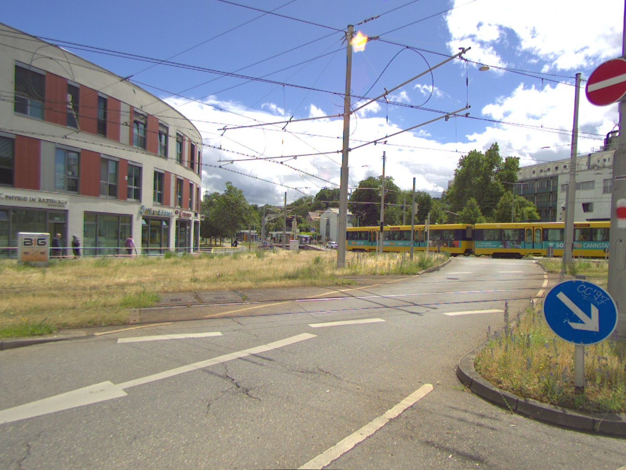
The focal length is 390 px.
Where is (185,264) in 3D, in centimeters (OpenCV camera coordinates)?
(-560, 122, 1676)

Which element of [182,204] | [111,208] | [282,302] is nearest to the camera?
[282,302]

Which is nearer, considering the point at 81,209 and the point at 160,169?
the point at 81,209

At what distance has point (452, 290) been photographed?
1098 centimetres

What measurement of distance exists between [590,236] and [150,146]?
129 ft

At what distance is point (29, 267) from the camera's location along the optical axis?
14.6 meters

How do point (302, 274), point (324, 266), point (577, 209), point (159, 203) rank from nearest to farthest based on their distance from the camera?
1. point (302, 274)
2. point (324, 266)
3. point (159, 203)
4. point (577, 209)

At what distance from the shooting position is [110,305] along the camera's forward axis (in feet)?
25.7

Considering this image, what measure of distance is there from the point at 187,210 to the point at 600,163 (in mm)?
66287

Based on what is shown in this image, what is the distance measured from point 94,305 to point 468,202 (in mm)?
66929

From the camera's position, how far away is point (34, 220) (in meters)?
47.8

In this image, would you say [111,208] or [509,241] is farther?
[509,241]

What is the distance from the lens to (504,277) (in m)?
14.6

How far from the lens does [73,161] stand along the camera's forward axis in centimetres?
2468

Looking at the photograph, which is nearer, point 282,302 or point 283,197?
point 282,302

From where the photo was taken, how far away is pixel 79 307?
758 cm

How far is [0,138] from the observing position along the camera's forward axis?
816 inches

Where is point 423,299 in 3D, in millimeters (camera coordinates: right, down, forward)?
(2632, 1491, 9298)

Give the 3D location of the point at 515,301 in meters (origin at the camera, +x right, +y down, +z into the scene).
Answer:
(4.77, 1.51, 9.18)

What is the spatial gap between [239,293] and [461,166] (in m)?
77.7

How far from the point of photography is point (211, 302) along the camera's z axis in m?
8.42

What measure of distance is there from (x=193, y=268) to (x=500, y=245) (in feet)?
108

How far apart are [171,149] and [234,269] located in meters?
24.2
